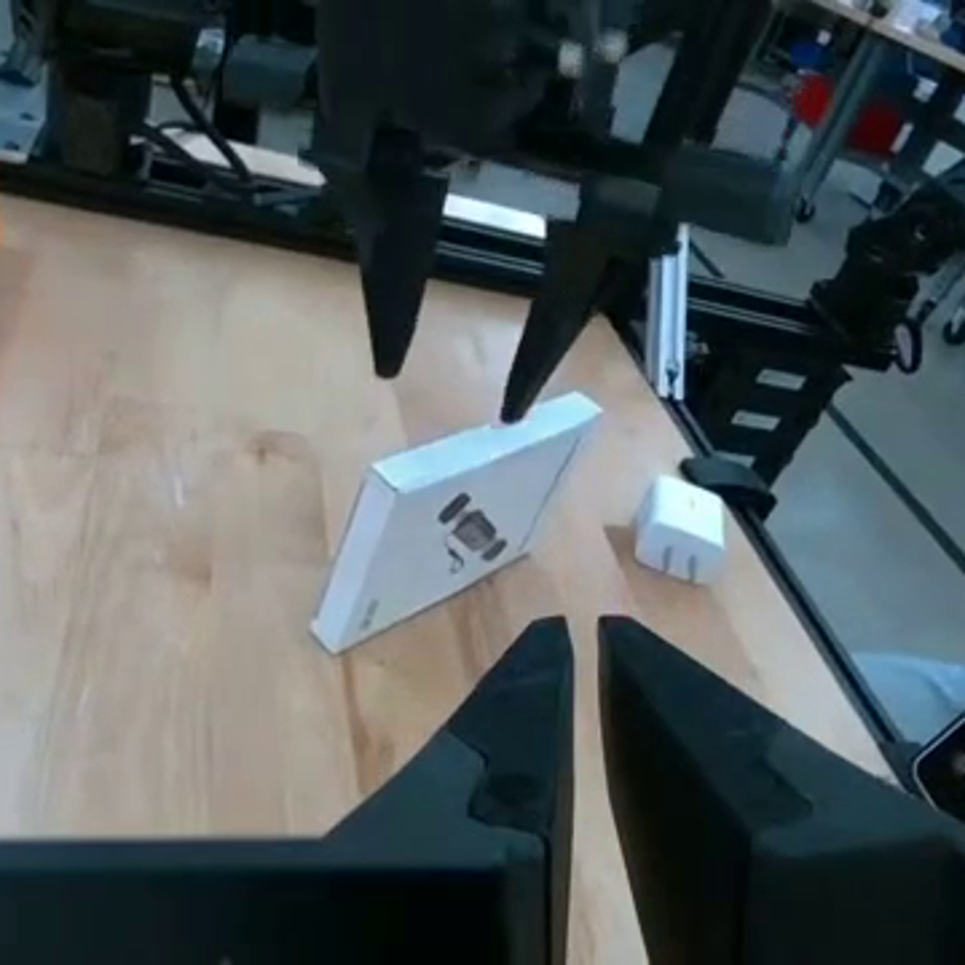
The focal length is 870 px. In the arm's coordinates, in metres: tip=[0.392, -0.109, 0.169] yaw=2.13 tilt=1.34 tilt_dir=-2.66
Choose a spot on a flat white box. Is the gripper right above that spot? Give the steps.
Flat white box: at (448, 524)
Going straight down, the gripper lands: below the image
Error right in the image: about 0.007 m
Error up in the image: about 0.176 m
Image right, in the arm's axes = (cos(yaw), sin(yaw)) = (cos(2.13), sin(2.13)) = (-0.531, 0.848)
Image up, in the arm's axes = (-sin(yaw), cos(yaw)) = (-0.848, -0.531)
Move = error right * image right + error up * image up = 0.007 * (-0.531, 0.848) + 0.176 * (-0.848, -0.531) = (-0.153, -0.088) m
Target = tip + move = (0.392, -0.109) + (-0.153, -0.088) = (0.239, -0.197) m
Length of the move = sqrt((-0.153)^2 + (-0.088)^2) = 0.177 m
Lined up (within 0.02 m)? 0.177 >= 0.02, so no
